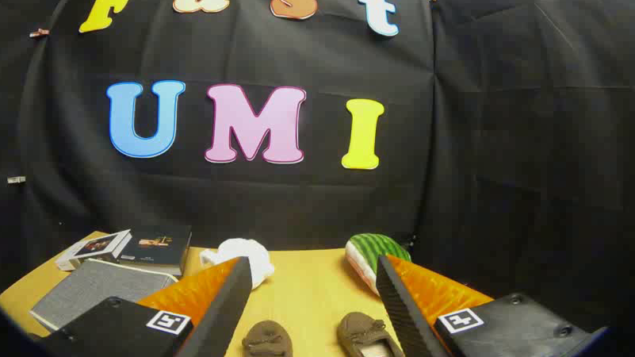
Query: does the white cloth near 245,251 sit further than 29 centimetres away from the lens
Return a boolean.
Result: true
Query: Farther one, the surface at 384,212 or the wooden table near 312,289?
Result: the surface at 384,212
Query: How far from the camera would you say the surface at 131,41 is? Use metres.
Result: 0.701 metres
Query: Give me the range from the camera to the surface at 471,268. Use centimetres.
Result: 86.8 centimetres
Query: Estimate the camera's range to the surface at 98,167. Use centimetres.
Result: 76.6 centimetres
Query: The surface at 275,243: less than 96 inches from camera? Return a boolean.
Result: true
